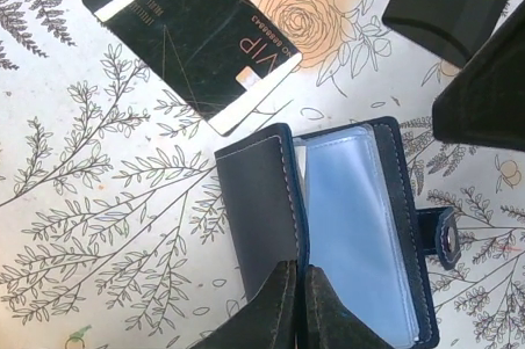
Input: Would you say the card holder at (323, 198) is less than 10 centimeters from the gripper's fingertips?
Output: Yes.
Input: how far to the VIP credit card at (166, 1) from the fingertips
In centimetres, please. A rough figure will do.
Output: 14 centimeters away.
